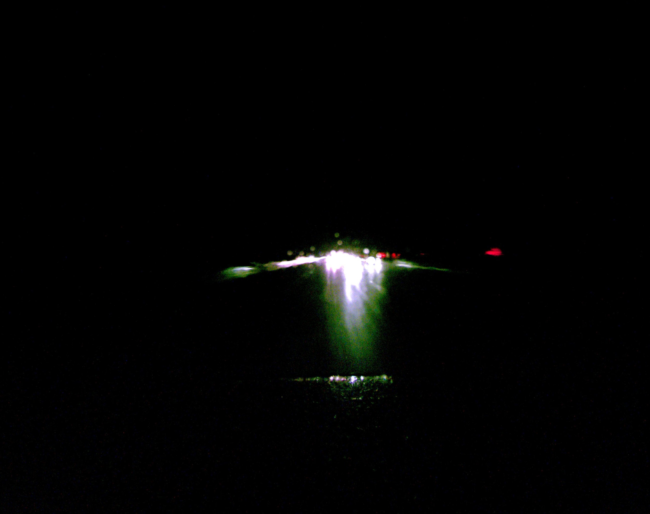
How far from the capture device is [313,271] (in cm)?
2440

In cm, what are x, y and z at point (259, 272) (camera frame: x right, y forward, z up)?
(-523, 1789, -100)

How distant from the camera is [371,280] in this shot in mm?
14623

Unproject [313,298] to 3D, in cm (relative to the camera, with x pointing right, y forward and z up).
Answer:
(-54, 929, -159)

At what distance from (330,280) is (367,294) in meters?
6.00

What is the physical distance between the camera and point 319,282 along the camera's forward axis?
579 inches

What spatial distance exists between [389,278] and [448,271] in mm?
7997

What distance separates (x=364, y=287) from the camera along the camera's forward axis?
1198cm

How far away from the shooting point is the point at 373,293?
32.4ft

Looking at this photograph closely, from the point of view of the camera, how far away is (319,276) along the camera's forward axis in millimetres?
18954

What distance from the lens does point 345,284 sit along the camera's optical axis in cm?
1330

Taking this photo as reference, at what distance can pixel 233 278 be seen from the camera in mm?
12999

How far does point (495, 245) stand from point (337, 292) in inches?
2273

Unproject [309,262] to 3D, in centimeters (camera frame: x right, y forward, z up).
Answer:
(-381, 5170, -75)

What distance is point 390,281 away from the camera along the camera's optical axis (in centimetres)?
1388

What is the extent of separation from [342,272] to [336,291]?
12.2 metres
